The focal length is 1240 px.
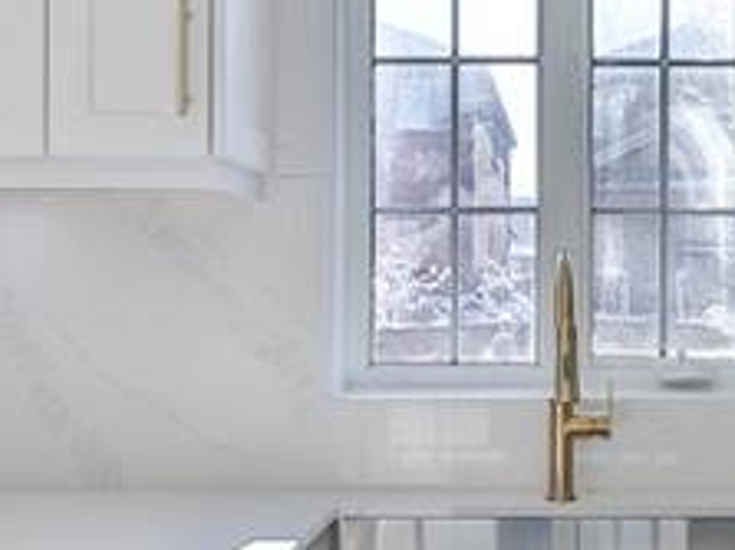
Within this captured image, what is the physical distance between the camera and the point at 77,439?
2282 millimetres

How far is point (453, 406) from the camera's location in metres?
2.20

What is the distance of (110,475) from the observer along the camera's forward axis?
2.27m

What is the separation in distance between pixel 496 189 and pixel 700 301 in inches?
17.1

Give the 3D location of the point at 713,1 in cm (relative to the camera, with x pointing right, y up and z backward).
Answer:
(65, 51, -225)

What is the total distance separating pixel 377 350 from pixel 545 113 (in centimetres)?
54

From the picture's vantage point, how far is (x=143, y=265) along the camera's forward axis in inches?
89.6

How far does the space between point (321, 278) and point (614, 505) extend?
2.14 feet

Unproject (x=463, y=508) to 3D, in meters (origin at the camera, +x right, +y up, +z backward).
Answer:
(0.16, -0.38, -2.03)

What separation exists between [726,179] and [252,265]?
0.88 m

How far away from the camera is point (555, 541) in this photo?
2.04 meters

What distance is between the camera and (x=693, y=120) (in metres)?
2.25

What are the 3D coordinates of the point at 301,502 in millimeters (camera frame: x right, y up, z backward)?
(-102, -379, -2101)

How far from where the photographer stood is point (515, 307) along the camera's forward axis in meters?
2.30

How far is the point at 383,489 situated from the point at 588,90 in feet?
2.67

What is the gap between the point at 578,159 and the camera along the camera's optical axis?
2.27m

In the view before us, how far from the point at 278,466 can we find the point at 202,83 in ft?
2.29

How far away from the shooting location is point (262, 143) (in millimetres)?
2163
